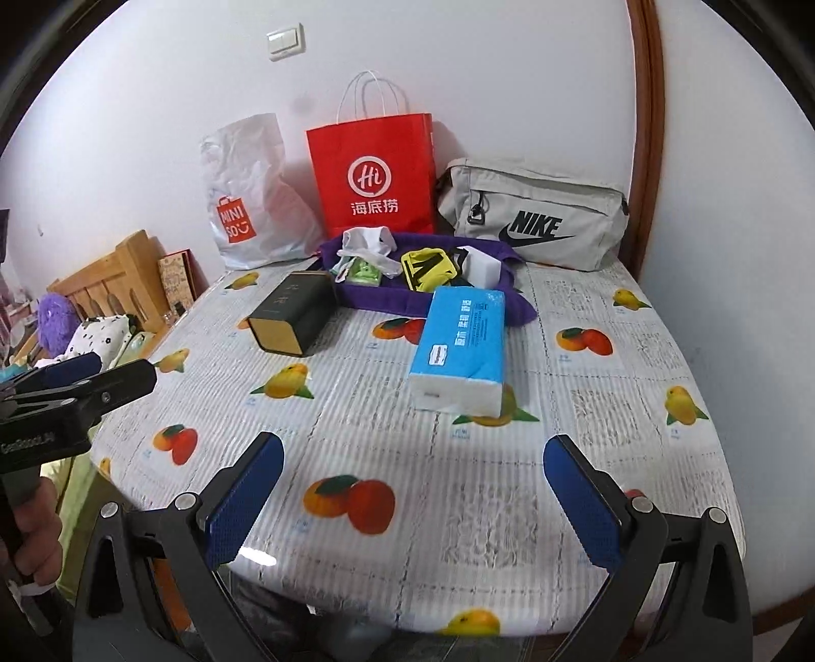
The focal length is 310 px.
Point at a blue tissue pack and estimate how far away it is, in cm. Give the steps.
Location: (457, 370)
Edge pixels: (417, 346), (503, 354)
Span in the image = sqrt((503 - 417)^2 + (354 - 346)^2) = 86 px
Actual span ≈ 8.5 cm
Distance = focal length * actual span / span in the image = 310 * 8.5 / 86 = 30.6 cm
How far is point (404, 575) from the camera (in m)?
0.198
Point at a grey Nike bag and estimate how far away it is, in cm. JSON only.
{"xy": [559, 219], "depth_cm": 48.8}
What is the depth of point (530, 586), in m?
0.178
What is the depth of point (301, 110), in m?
0.537
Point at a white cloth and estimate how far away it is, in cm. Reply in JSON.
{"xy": [372, 244], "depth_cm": 56.8}
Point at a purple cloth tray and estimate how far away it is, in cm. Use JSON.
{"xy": [395, 297], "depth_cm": 44.1}
